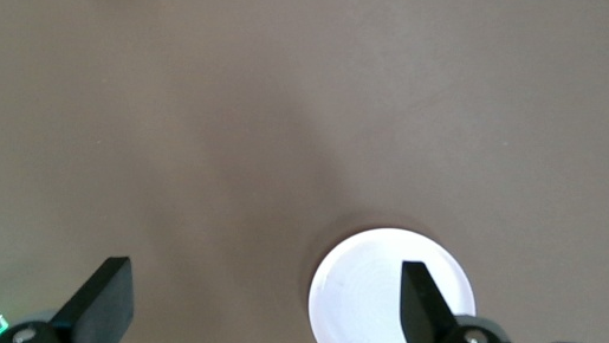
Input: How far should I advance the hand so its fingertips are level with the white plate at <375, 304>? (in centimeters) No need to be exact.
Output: About 34 centimeters
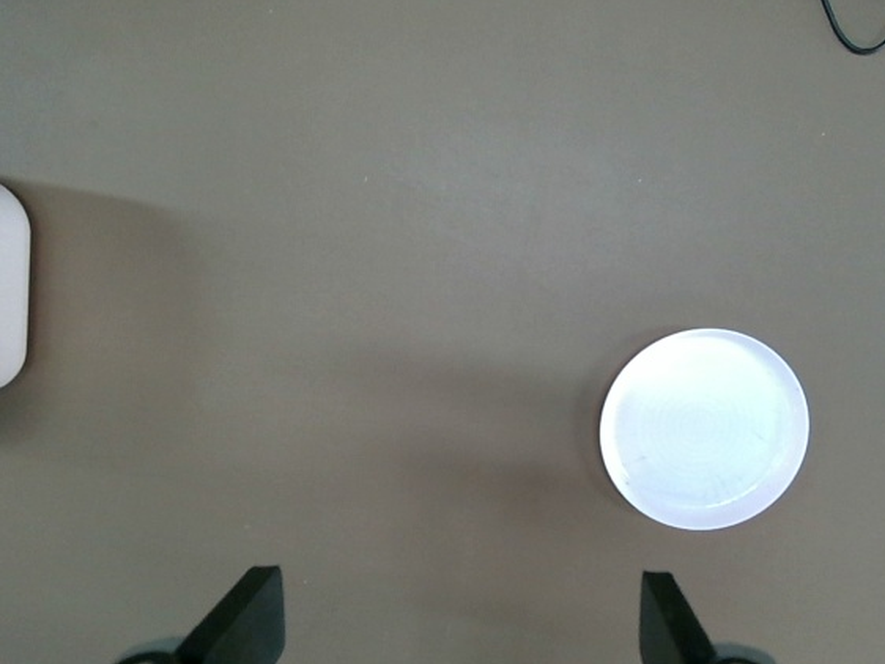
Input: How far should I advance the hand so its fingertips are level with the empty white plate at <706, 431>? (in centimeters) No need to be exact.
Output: About 39 centimeters
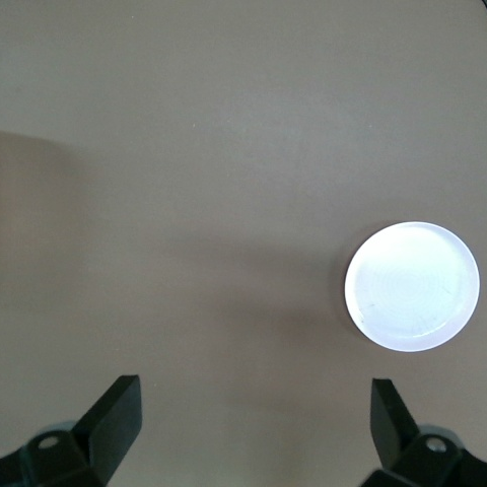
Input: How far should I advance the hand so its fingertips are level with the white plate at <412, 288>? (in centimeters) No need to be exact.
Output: About 39 centimeters
